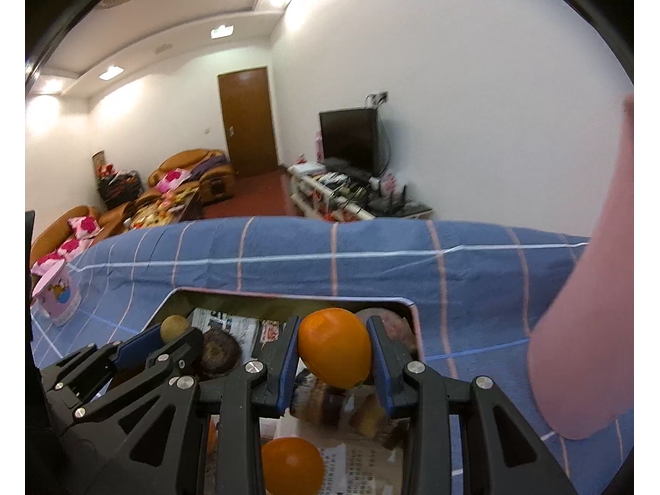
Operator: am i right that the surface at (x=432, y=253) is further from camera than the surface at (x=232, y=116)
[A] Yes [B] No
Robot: [B] No
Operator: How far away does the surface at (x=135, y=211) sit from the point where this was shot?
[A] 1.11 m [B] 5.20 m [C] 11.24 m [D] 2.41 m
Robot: [D] 2.41 m
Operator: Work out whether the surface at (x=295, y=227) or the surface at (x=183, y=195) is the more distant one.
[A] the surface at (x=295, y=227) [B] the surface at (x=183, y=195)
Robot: [B] the surface at (x=183, y=195)
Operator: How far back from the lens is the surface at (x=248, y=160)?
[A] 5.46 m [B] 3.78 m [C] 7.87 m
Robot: [B] 3.78 m
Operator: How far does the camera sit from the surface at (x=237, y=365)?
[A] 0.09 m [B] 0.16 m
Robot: [B] 0.16 m
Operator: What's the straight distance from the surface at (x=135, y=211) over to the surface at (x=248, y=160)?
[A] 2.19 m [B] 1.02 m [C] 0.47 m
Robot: [A] 2.19 m
